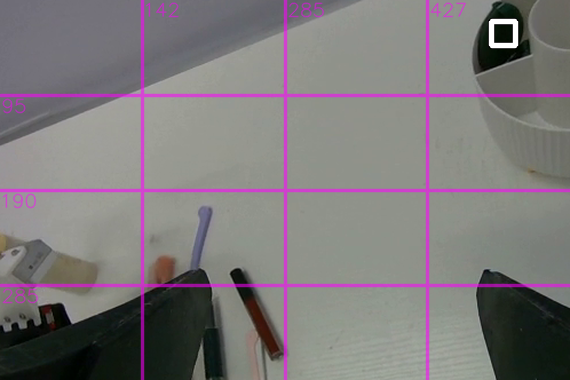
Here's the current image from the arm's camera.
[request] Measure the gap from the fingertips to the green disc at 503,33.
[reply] Roughly 287 mm
